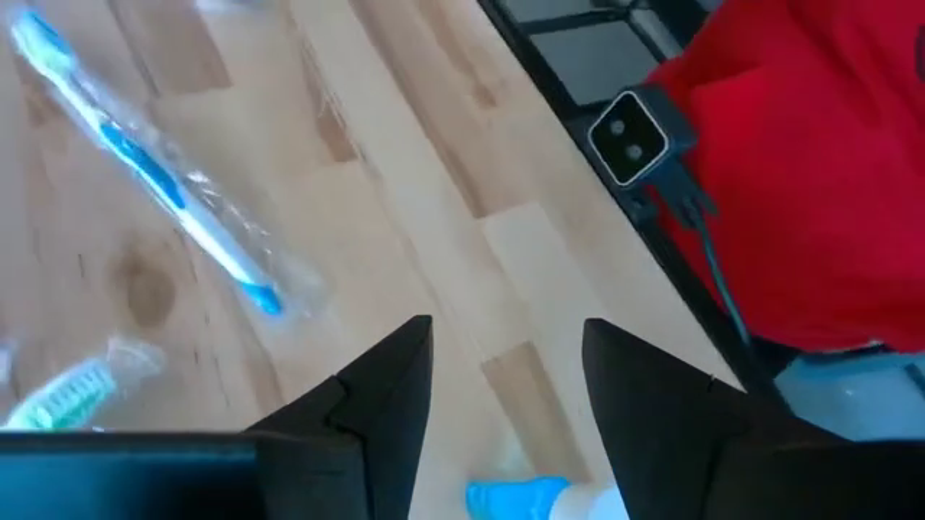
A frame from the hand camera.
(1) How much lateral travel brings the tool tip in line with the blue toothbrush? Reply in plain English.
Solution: From here, 20.4 centimeters left.
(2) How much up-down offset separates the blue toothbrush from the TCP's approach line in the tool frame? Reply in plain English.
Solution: You need 7.3 centimeters up.
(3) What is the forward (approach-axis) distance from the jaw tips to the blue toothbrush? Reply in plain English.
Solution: 13.8 centimeters more.
